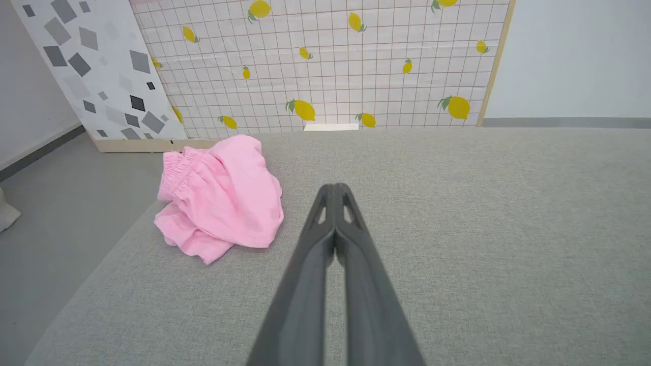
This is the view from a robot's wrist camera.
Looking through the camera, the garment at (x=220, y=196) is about 11.1 inches away.
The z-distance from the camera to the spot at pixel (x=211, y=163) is 12.3 inches.
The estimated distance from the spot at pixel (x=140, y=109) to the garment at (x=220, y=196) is 43.0 inches.
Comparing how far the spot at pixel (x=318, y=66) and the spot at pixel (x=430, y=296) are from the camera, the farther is the spot at pixel (x=318, y=66).
